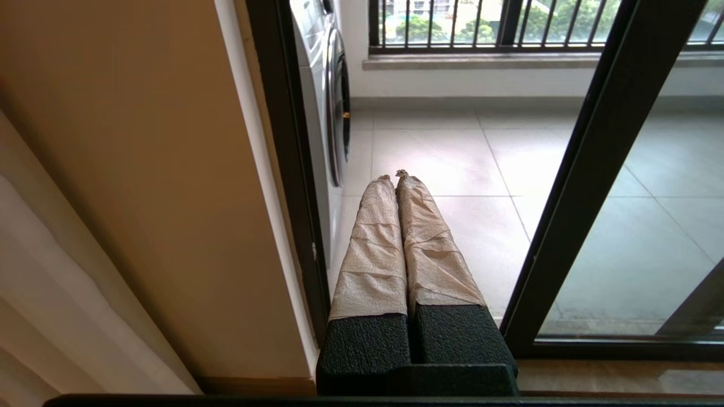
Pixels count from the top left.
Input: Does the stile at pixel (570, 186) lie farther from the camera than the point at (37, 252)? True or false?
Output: true
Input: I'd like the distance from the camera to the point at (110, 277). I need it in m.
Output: 0.632 m
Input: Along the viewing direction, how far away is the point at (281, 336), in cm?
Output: 83.3 cm
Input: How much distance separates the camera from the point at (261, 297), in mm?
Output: 737 mm
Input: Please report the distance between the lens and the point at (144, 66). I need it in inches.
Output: 17.1 in
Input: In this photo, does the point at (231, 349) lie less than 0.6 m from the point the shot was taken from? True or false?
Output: false
